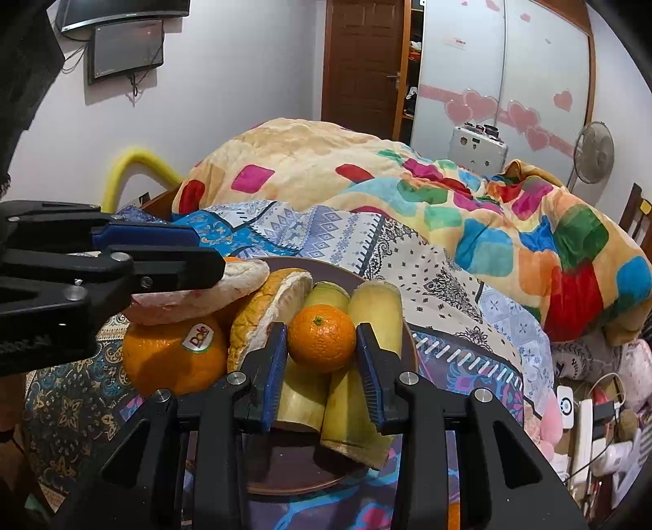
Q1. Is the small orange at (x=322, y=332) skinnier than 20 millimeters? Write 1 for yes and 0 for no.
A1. 0

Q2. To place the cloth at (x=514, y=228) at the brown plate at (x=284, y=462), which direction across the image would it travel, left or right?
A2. left

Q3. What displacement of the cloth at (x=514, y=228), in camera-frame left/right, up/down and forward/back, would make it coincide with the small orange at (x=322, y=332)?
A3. 431 millimeters to the left / 118 millimeters down / 320 millimeters back

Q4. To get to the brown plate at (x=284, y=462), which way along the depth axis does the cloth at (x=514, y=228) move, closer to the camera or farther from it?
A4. closer

